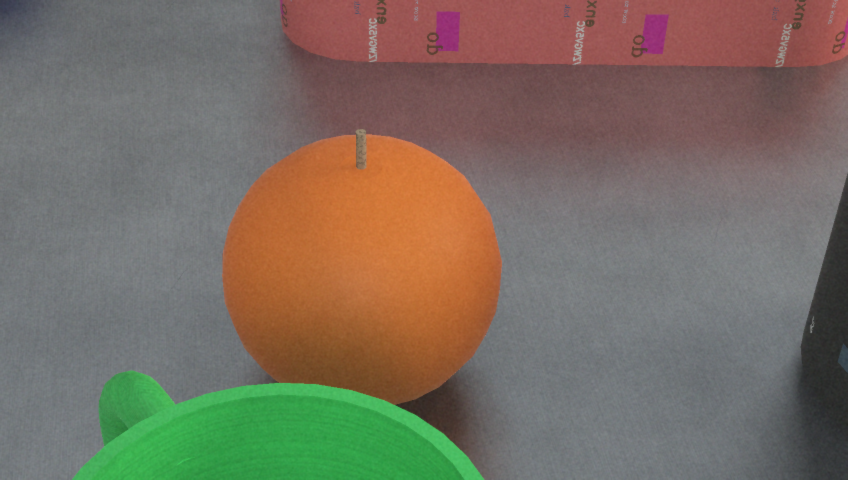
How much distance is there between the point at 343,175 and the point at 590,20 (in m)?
0.188

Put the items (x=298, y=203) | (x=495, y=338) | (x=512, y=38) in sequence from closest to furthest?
(x=298, y=203), (x=495, y=338), (x=512, y=38)

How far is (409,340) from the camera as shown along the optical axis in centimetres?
30.9

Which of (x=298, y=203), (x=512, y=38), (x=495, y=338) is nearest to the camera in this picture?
(x=298, y=203)

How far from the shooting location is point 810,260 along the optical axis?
0.397 meters

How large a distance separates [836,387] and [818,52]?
0.615ft

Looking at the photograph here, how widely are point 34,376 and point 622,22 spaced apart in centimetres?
24.3

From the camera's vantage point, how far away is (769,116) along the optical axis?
18.07 inches

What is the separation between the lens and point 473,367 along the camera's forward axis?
35.8 cm

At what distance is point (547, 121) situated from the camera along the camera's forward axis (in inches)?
17.85

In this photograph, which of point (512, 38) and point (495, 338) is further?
point (512, 38)

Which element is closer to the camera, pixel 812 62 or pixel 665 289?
pixel 665 289

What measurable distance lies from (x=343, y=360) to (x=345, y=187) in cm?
4.1

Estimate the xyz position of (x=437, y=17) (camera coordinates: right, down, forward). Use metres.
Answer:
(0.005, -0.080, 0.470)

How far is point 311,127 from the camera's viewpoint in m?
0.447

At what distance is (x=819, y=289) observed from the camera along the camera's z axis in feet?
1.120

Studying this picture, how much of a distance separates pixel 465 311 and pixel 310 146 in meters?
0.059

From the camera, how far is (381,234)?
30.5 centimetres

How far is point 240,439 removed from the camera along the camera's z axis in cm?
24.3

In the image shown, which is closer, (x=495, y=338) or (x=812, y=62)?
(x=495, y=338)

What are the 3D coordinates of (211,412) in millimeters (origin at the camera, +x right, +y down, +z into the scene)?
(-38, 31, 236)

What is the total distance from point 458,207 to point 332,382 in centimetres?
5.2

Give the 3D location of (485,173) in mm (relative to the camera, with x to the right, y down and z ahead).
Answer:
(20, -22, 429)
